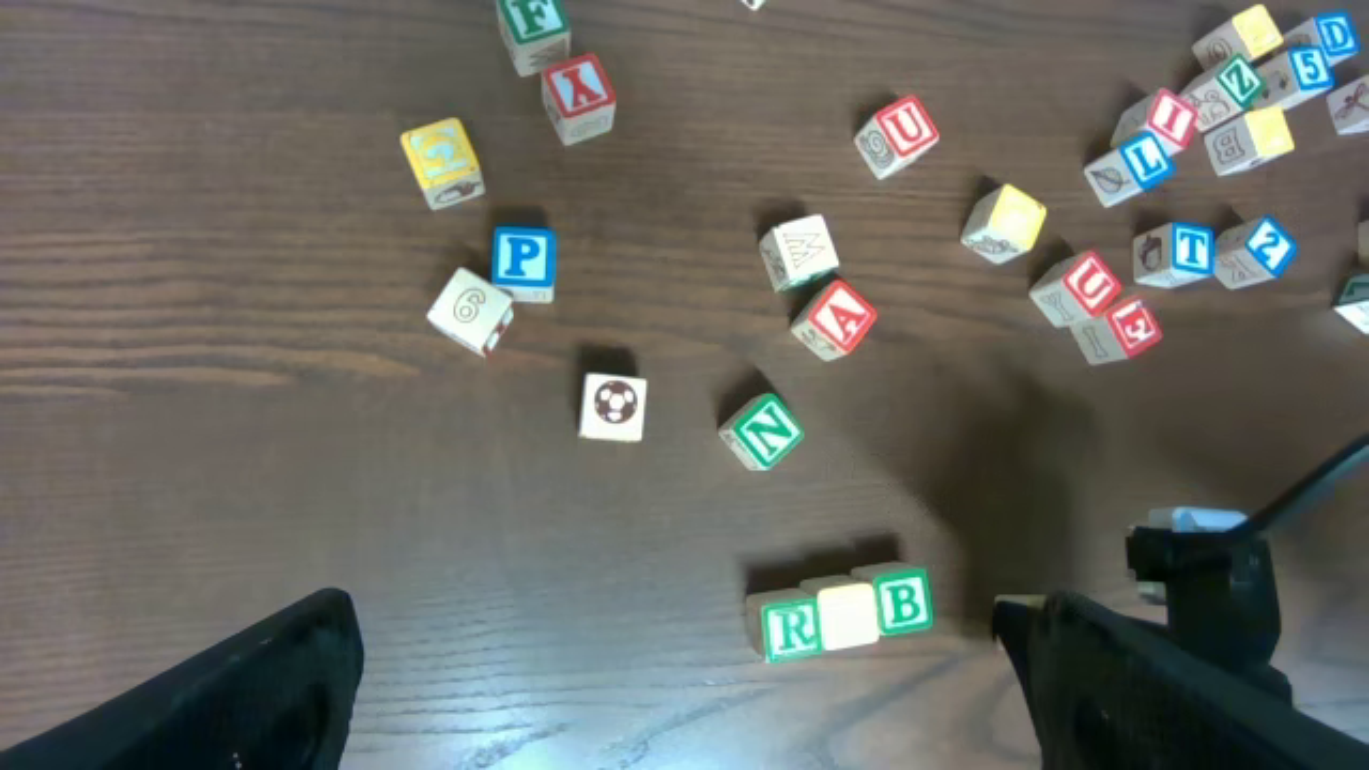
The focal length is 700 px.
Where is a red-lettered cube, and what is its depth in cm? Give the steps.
Position in the image: (839, 317)
Opposite edges: (811, 350), (859, 295)
Span in the image = √((859 - 811)² + (350 - 295)²) = 73 px
Actual span ≈ 3.9 cm
Distance = focal length × actual span / span in the image = 700 × 3.9 / 73 = 37.4 cm
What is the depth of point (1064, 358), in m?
0.425
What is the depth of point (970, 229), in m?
0.412
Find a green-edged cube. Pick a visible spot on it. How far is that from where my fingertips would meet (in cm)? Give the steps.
Where the fingertips would meet: at (682, 631), depth ≈ 9.5 cm
Green-edged cube: at (901, 580), depth ≈ 35.6 cm
Forward = object depth - fingertip depth = 35.6 - 9.5 = 26.1 cm
Right of the fingertips ≈ 11.0 cm
Down from the fingertips ≈ 6.6 cm
Distance = √(forward² + right² + down²) = √(26.1² + 11.0² + 6.6²) = 29.1 cm
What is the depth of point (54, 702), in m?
0.307
